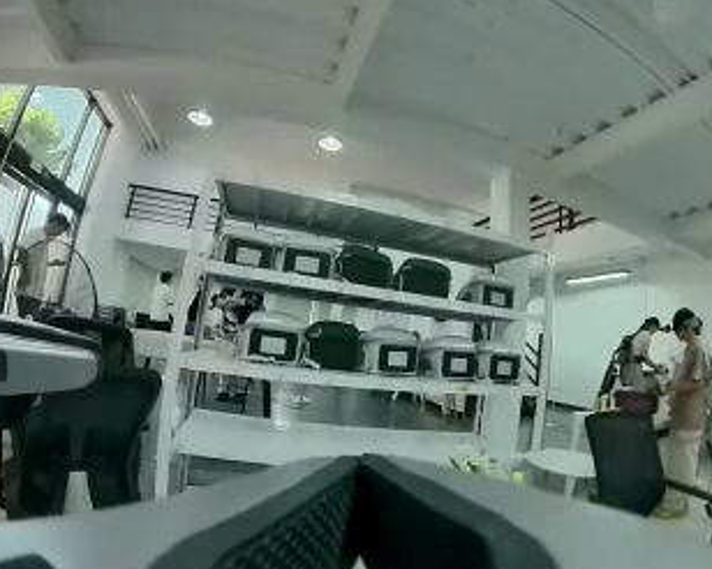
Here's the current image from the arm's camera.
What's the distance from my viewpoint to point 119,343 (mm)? It's roughly 1074 mm from the lens.
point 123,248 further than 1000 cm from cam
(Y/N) N
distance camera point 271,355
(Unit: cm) 161.3 cm from the camera.
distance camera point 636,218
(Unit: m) The depth is 3.048 m.
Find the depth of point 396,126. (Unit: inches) Estimated at 92.3 in.
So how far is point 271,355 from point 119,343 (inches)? Looks like 27.5 in.
